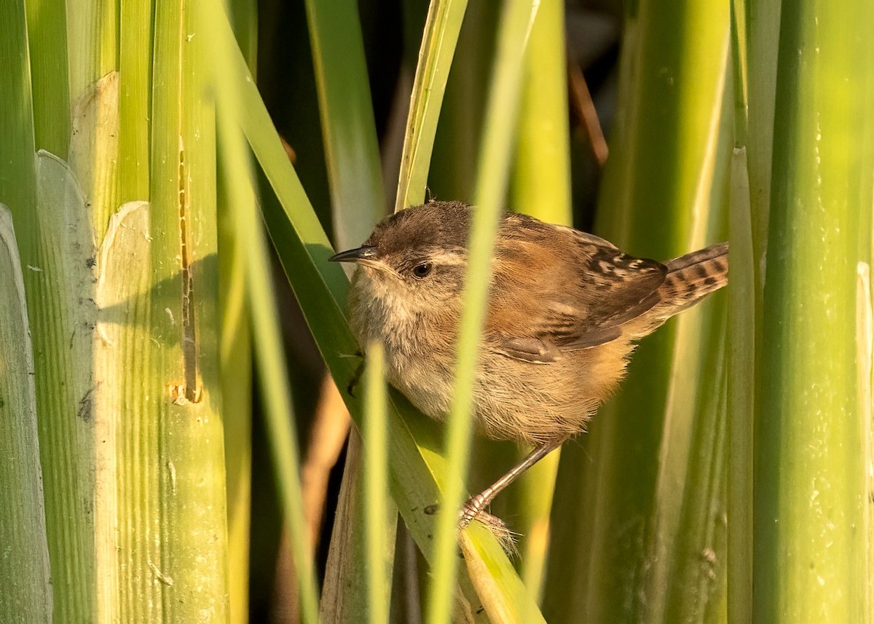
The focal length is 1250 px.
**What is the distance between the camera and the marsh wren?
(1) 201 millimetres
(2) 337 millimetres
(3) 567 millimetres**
(2) 337 millimetres

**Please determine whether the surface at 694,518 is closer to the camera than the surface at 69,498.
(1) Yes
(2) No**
(2) No

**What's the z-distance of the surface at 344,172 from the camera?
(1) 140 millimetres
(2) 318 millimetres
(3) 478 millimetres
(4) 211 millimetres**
(2) 318 millimetres

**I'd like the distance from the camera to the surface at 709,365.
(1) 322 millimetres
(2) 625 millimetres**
(1) 322 millimetres

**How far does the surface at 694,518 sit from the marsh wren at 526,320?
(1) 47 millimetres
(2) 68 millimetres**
(2) 68 millimetres

